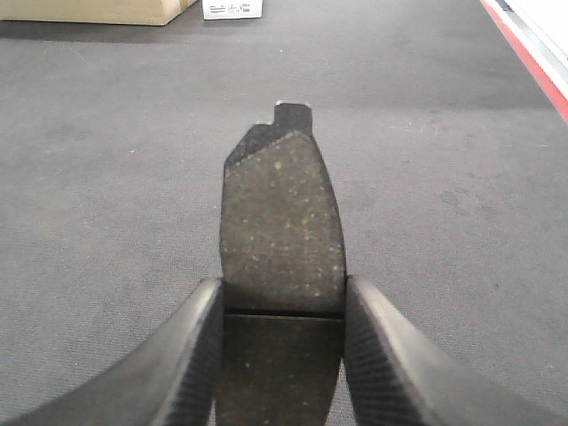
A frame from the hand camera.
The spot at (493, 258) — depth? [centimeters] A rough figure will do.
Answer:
I'd say 44 cm.
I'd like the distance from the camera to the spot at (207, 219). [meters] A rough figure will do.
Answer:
Roughly 0.50 m.
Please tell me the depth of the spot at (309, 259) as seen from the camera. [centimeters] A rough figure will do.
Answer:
About 12 cm from the camera.
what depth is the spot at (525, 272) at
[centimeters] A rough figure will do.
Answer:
About 42 cm from the camera.
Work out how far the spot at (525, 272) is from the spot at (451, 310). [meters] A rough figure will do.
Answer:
0.09 m or so.
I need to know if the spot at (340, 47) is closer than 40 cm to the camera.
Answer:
no
